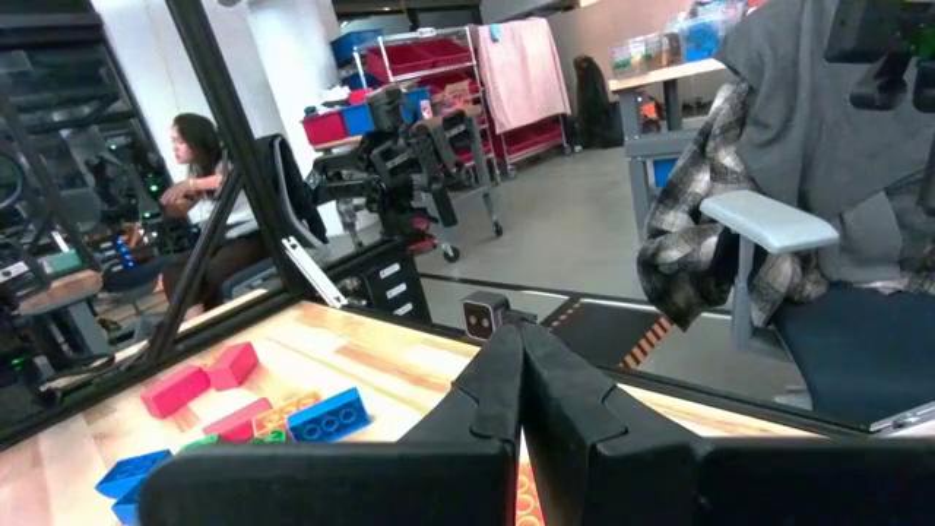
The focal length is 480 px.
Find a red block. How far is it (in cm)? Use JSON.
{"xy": [167, 396], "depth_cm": 50.5}
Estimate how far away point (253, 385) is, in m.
0.527
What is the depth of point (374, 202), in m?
0.895
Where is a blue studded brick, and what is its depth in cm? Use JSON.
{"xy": [336, 417], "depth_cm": 40.7}
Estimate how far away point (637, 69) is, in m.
1.693
